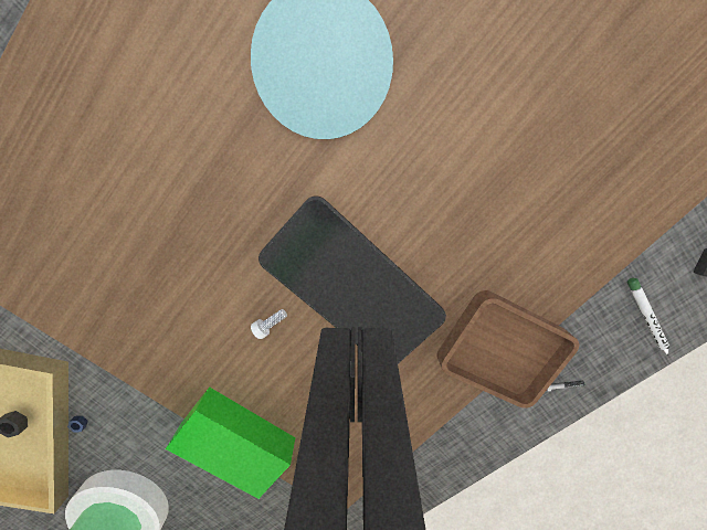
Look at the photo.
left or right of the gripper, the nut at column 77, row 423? left
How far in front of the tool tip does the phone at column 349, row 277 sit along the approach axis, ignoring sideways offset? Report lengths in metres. approximately 0.134 metres
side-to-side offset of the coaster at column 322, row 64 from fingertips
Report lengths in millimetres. left by 24 millimetres
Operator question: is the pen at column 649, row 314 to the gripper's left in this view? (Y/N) N
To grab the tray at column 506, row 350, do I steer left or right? right
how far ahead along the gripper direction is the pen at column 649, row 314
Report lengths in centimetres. approximately 14.2 centimetres
